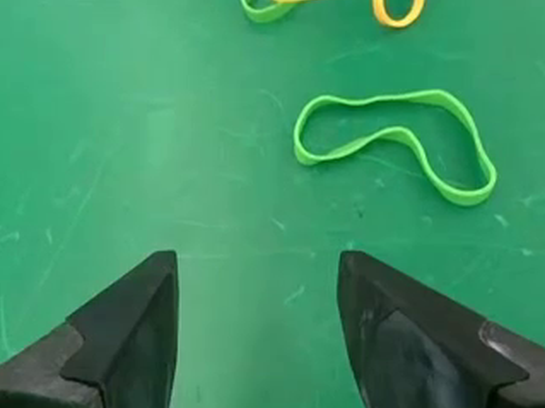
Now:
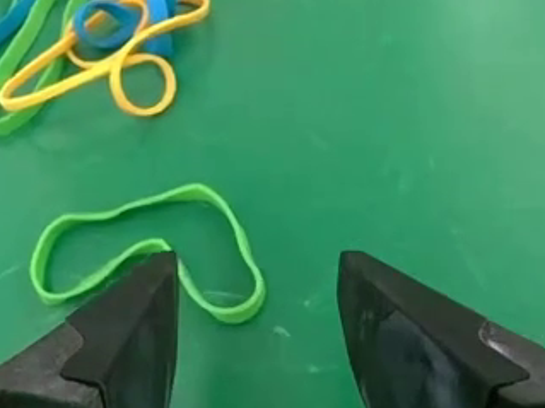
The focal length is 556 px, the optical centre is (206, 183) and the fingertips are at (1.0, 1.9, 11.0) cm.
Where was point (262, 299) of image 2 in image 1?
[491, 190]
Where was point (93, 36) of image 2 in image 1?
out of view
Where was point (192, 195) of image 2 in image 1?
[432, 99]
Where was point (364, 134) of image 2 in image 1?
out of view
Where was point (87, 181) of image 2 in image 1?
[339, 72]
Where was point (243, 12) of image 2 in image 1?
out of view
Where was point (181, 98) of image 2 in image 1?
[426, 15]
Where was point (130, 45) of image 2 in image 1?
out of view
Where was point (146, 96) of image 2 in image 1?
[398, 9]
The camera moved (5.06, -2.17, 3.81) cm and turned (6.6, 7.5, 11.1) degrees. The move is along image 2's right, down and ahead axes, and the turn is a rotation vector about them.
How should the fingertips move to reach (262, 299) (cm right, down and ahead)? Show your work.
In image 1: (491, 190)
Lens distortion: small
With the camera's turn undone = (491, 190) rotated by (-6.6, -7.5, -11.1) degrees = (408, 206)
Shift in x = 408 − 262 = 146 px
Pixels from centre = 408 − 206 = 202 px
Depth = (focal length × move right − pixels from centre × move ahead) ÷ shift = (556 × 5.06 − 202 × 3.81) ÷ 146 = (2813.36 − 769.62) ÷ 146 = 2043.74 ÷ 146 = 14.0 cm
Right of the camera = (x − centre x) × depth ÷ focal length = (262 − 206) × 14.0 ÷ 556 = 1.4 cm
Down from the camera = (y − centre y) × depth ÷ focal length = (299 − 183) × 14.0 ÷ 556 = 2.9 cm
From the fingertips = (right, down, depth) − fingertips = (1.4, 2.9, 14.0) − (1.0, 1.9, 11.0) = (0.4, 1.0, 3.0) cm
Would closing now pinch that exact spot? no
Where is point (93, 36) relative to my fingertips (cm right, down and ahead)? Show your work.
In image 1: out of view, so can't triangulate
Depth by eye ≈ 19.3 cm
Right of the camera = (x − centre x) × depth ÷ focal length = (93 − 206) × 19.3 ÷ 556 = -3.9 cm
Down from the camera = (y − centre y) × depth ÷ focal length = (36 − 183) × 19.3 ÷ 556 = -5.1 cm
From the fingertips = (right, down, depth) − fingertips = (-3.9, -5.1, 19.3) − (1.0, 1.9, 11.0) = (-4.9, -7.0, 8.3) cm
Would closing now pinch that exact spot? no
